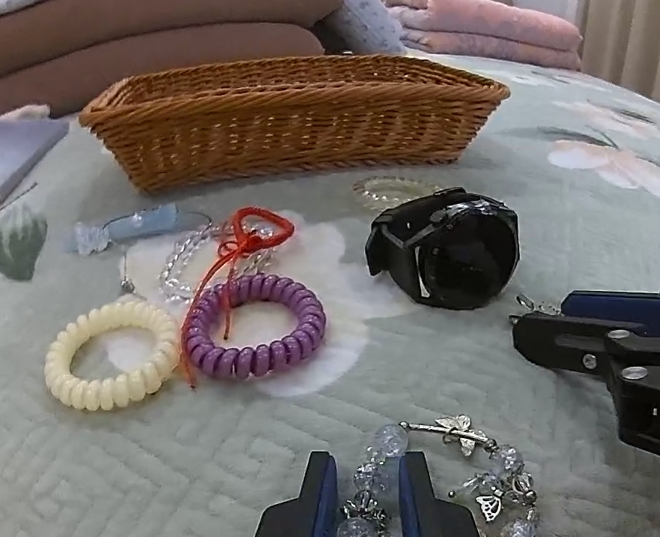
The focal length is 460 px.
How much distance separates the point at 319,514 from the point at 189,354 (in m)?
0.084

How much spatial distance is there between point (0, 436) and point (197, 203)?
0.179m

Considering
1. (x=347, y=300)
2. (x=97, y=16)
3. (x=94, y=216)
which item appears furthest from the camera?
(x=97, y=16)

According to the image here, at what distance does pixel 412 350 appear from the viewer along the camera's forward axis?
0.162 m

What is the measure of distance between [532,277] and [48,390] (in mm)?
212

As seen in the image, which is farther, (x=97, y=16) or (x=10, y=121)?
(x=97, y=16)

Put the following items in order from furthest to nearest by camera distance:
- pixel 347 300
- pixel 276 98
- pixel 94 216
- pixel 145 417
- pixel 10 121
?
pixel 10 121
pixel 94 216
pixel 276 98
pixel 347 300
pixel 145 417

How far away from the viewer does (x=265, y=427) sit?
133mm

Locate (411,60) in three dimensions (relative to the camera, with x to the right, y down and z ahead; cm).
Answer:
(7.4, -20.6, 41.6)

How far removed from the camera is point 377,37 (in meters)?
0.823

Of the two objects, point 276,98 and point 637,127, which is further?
point 637,127

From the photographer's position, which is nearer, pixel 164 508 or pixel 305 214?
pixel 164 508

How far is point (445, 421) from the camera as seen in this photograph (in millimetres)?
132

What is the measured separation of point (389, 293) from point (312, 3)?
28.76 inches

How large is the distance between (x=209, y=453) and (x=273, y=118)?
0.657ft

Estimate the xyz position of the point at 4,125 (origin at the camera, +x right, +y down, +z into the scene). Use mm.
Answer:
(-407, -197, 455)

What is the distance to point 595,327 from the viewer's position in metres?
0.131

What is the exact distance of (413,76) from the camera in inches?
16.50

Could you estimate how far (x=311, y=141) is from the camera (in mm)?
289

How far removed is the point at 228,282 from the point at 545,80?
106.7 centimetres

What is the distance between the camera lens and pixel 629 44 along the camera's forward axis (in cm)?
162.2

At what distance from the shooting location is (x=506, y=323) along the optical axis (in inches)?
6.87

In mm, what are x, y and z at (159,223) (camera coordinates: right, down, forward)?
(-90, -26, 233)
